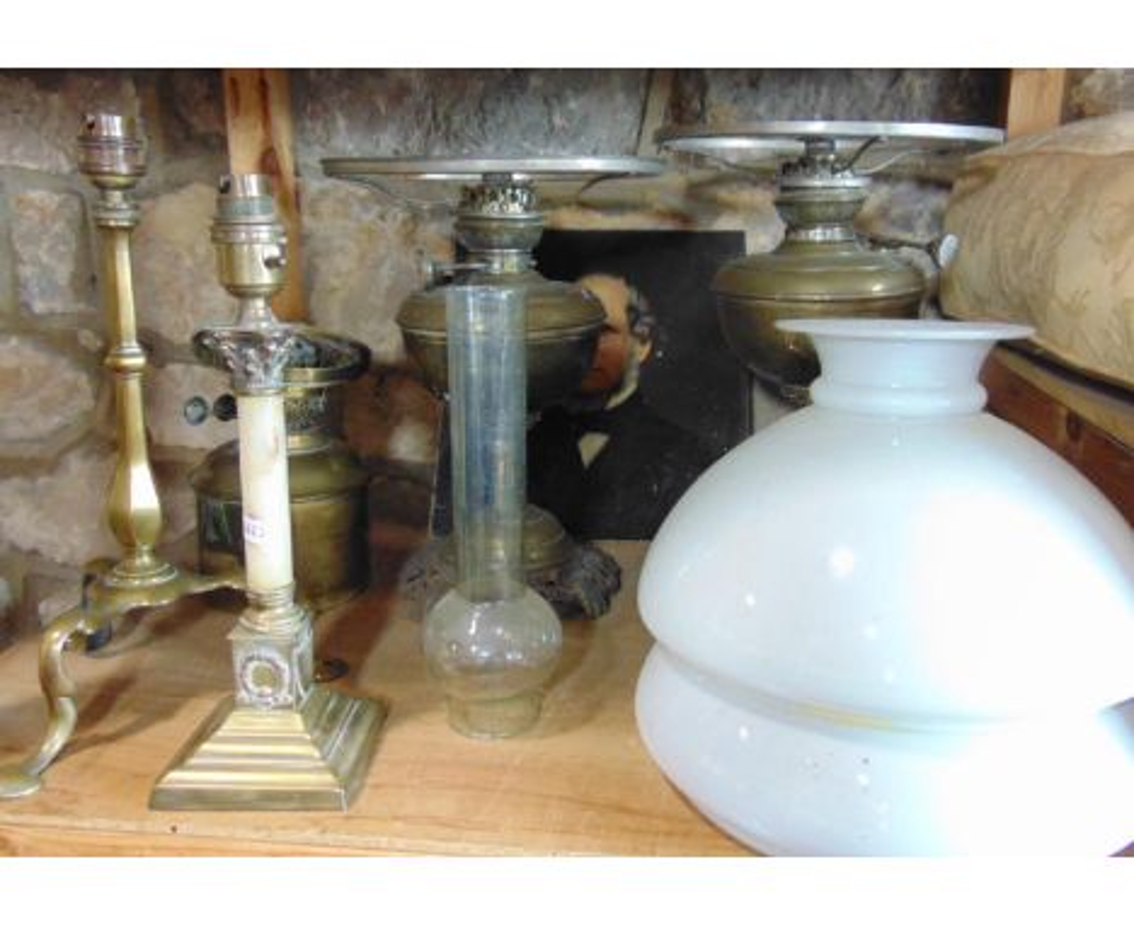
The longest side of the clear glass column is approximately 26.6 centimetres.
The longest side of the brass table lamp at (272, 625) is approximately 35.3 centimetres.
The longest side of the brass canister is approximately 17.8 centimetres.
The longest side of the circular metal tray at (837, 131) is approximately 22.8 centimetres.
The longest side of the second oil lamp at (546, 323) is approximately 30.1 centimetres.
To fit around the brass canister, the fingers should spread 11.3 centimetres.
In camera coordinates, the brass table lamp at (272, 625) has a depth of 93.8 centimetres.
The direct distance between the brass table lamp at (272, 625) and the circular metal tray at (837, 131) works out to 45.4 centimetres.
